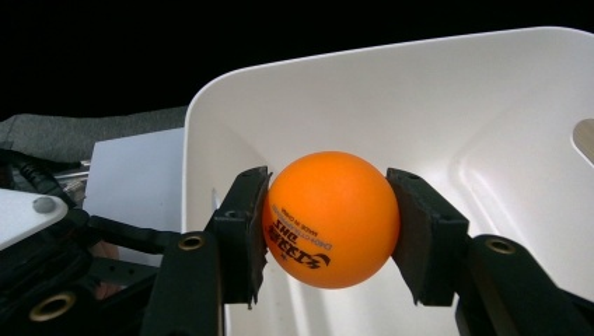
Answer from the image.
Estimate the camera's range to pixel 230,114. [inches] Roughly 7.5 in
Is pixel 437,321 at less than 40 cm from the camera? Yes
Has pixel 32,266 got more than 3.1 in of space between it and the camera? Yes
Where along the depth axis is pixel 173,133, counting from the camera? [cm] Roughly 34.2 cm
